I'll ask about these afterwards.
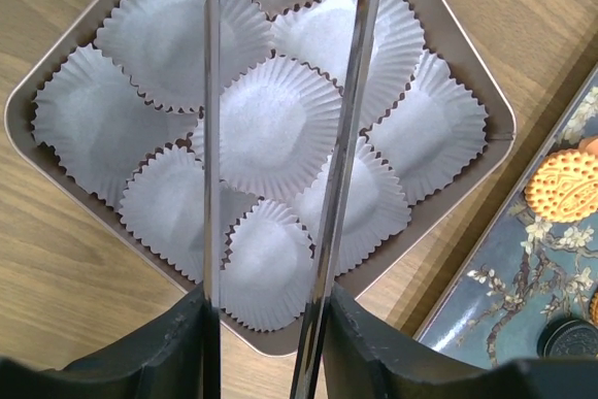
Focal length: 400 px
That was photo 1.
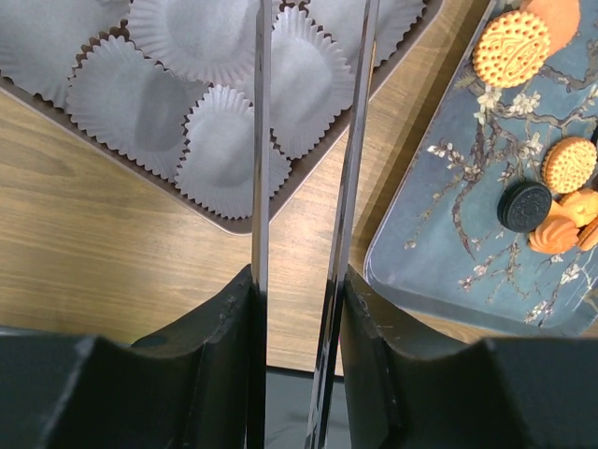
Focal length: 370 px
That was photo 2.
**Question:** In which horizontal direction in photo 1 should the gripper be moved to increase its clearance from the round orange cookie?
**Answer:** left

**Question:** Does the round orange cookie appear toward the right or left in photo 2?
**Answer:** right

